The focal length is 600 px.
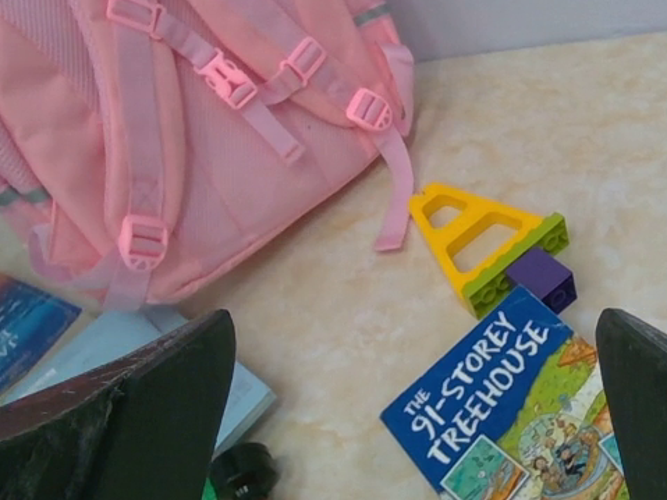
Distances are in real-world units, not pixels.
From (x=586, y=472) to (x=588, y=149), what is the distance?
0.967 ft

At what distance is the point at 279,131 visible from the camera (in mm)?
519

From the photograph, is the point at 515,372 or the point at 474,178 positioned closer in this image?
the point at 515,372

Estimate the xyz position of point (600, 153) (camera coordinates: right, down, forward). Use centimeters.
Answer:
(23.3, -8.4, 49.6)

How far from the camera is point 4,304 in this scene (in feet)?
2.141

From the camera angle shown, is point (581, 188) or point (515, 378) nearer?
point (515, 378)

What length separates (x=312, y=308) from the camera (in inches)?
20.34

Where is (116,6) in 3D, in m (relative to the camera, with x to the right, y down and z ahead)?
(-0.147, -0.168, 0.437)

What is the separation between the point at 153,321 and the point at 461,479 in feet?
1.015

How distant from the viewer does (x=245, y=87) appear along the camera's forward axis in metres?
0.490

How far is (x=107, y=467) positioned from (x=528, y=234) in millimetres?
392

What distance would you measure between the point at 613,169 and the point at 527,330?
7.42 inches

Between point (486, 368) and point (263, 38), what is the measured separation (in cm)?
31.1

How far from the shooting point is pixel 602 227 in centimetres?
44.7

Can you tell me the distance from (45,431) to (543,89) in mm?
585

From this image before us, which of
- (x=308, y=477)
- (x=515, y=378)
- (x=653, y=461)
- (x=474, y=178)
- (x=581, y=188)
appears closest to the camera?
(x=653, y=461)

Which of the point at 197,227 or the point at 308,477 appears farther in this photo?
the point at 197,227

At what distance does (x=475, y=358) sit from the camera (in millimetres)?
390

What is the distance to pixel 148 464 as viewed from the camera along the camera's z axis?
10.7 centimetres

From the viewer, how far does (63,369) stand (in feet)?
1.791

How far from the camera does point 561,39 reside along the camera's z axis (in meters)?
0.616

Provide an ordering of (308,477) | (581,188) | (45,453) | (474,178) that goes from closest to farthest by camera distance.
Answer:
1. (45,453)
2. (308,477)
3. (581,188)
4. (474,178)

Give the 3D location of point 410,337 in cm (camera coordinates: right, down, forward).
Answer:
(5.9, 6.7, 45.6)
